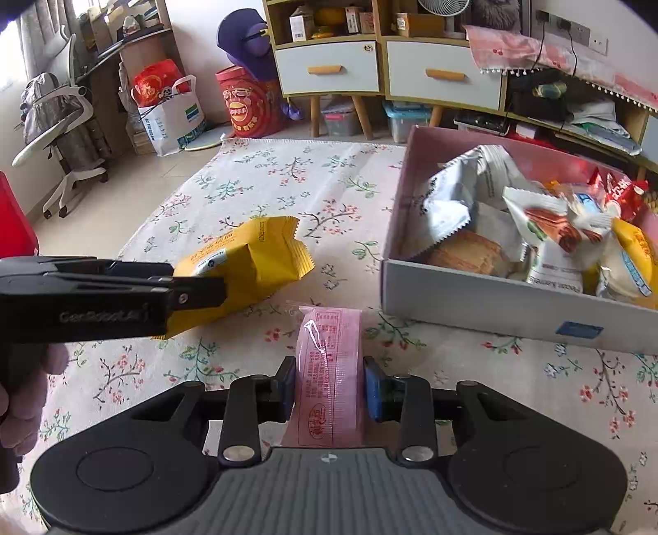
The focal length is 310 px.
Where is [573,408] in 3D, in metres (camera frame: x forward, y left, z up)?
(0.123, -0.138, -0.067)

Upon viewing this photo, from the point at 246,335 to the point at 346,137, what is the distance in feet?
3.543

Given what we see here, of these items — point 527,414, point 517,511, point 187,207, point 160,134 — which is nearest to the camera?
point 517,511

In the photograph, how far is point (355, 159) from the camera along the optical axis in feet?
1.036

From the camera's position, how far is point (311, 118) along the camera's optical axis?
1.056 m

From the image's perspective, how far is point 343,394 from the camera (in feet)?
0.398

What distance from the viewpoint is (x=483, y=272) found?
16.2 cm

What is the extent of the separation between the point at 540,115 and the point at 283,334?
1.009 meters

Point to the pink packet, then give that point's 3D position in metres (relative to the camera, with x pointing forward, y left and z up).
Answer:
(329, 371), at (0.128, 0.000, -0.034)

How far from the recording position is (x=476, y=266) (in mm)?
165

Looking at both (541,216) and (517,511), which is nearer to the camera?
(517,511)

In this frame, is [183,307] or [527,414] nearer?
[527,414]

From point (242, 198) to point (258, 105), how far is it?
1.073 meters

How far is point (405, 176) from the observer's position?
0.205 meters

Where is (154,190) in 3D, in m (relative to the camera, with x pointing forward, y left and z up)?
(1.119, 0.763, 0.438)

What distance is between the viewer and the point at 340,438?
0.361 ft

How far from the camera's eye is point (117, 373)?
0.184 metres

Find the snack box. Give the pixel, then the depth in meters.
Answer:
[485, 305], 0.148 meters

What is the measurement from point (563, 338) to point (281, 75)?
114.3 cm
